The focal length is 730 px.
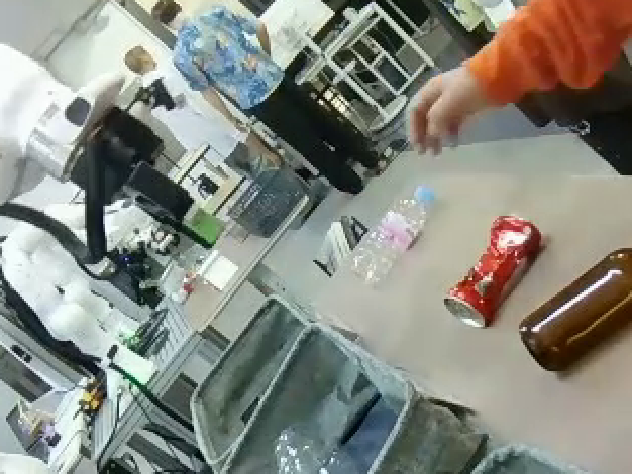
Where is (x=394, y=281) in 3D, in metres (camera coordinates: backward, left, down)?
(-1.016, -0.110, 0.062)

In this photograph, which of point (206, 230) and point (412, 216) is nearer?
point (206, 230)

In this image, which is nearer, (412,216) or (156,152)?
(156,152)

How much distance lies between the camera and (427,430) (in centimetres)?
53.6

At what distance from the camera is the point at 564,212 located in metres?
0.769

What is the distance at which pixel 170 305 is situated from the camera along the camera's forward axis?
2.867 m

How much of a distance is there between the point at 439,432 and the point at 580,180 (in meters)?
0.392

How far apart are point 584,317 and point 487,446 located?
13.9 centimetres

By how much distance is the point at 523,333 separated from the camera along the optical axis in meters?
0.588

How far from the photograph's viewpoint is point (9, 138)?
0.701m

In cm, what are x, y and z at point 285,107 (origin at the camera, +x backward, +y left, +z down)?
(-455.6, 19.6, -81.4)

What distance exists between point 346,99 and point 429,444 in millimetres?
4773

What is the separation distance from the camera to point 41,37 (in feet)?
16.886

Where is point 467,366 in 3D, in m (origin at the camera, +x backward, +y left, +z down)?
(-0.720, -0.153, 0.130)

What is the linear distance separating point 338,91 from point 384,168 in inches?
31.61

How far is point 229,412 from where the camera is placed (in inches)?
44.31

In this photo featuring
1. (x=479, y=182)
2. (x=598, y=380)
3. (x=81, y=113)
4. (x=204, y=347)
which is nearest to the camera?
(x=598, y=380)

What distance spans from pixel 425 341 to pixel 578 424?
309 millimetres

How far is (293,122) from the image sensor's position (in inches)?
180.31

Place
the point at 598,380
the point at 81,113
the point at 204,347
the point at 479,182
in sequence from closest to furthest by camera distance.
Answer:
the point at 598,380, the point at 81,113, the point at 479,182, the point at 204,347

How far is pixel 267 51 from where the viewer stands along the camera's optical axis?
458.4 cm

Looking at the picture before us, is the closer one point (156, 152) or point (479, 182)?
point (156, 152)

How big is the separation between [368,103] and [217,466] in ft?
14.754
